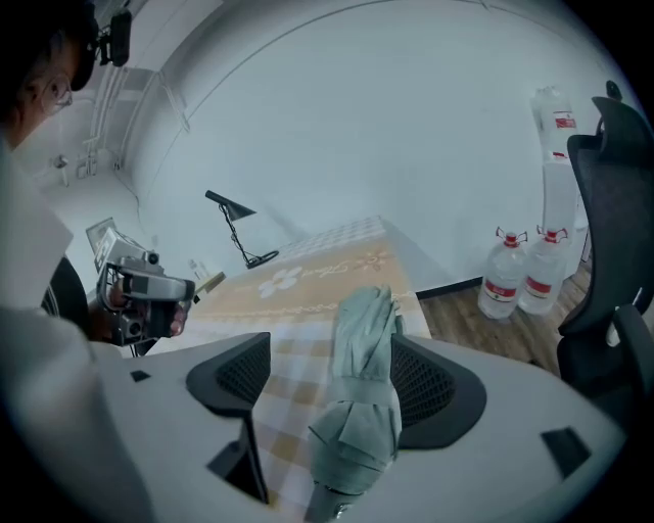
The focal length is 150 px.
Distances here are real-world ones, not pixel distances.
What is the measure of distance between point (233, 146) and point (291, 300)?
3.762ft

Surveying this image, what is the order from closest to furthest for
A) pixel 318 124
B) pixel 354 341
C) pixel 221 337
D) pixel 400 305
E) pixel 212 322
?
pixel 354 341 → pixel 400 305 → pixel 221 337 → pixel 212 322 → pixel 318 124

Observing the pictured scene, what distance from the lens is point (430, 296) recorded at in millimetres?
1011

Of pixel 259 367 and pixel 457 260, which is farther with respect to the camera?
pixel 457 260

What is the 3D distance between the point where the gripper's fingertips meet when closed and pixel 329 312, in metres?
0.196

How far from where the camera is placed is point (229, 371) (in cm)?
4.8

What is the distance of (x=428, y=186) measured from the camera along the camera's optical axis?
2.354ft

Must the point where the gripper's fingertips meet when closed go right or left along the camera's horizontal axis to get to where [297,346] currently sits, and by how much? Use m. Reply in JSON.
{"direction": "left", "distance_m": 0.041}

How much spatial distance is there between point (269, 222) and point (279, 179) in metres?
0.311

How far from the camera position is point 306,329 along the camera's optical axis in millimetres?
276

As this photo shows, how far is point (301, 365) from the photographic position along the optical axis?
20.8 cm

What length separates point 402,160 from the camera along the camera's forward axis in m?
0.696

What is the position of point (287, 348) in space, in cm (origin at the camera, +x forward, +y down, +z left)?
(24.7, 15.6, 6.7)

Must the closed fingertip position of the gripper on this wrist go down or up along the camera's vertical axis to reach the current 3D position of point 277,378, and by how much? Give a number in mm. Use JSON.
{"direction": "down", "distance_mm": 128}

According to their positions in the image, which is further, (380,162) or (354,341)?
(380,162)

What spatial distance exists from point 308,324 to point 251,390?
0.232 metres

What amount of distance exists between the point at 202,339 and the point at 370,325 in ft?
1.657

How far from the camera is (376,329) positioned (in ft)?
0.482

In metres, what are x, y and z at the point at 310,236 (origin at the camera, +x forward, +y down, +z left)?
(1.005, -0.161, 0.102)

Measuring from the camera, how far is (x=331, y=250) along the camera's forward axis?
594mm

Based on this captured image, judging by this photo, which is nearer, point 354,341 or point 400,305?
point 354,341

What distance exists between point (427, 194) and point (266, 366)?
3.286 feet

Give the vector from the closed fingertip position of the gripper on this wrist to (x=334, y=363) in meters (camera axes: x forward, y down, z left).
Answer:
(0.033, 0.051, -0.016)

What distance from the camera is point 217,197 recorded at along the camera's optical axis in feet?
2.327

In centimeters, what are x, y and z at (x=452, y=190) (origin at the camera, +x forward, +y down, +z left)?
(68.7, -40.1, -72.1)

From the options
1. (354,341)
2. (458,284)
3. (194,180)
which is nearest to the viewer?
(354,341)

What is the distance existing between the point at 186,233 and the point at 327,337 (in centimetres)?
192.6
